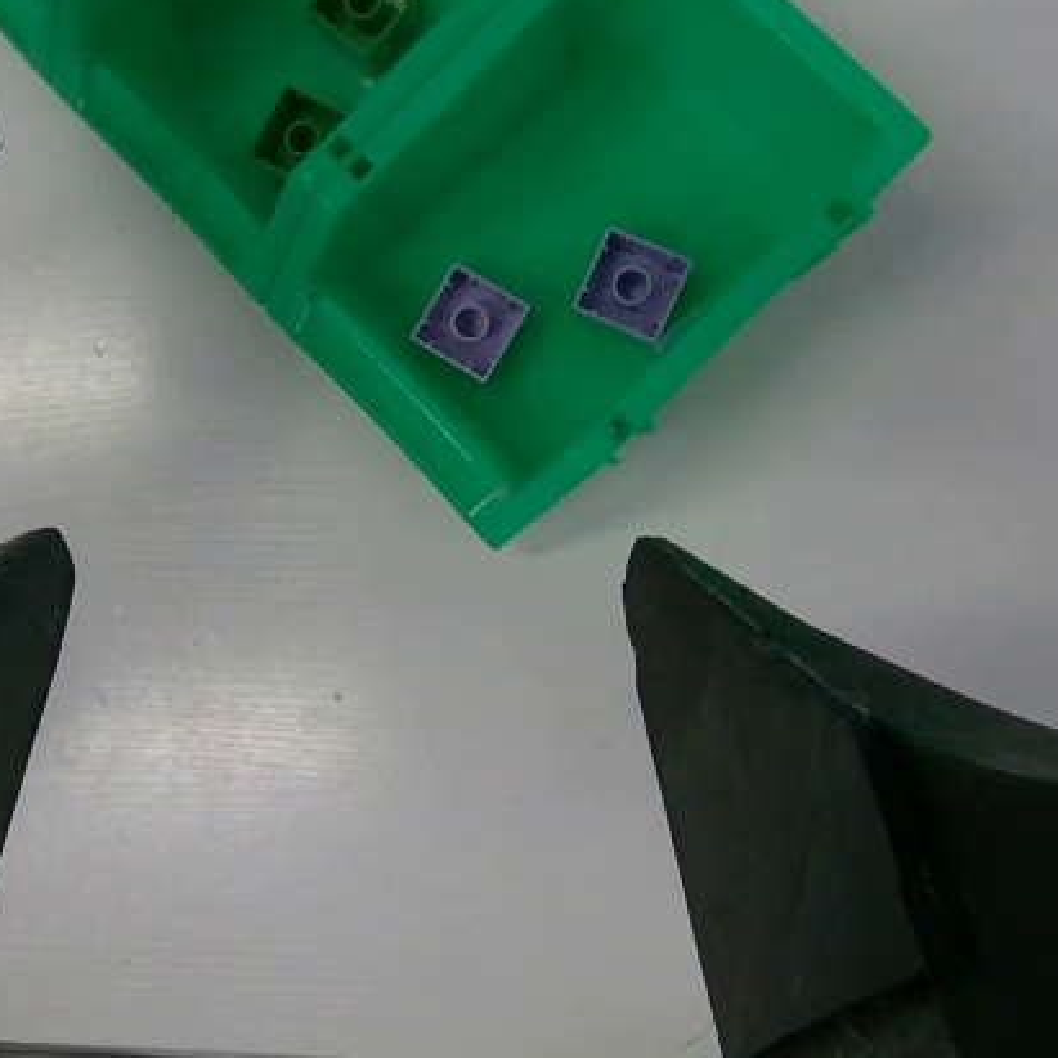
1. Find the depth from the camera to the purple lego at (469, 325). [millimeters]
approximately 364 mm
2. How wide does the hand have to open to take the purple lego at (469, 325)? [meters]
approximately 0.031 m
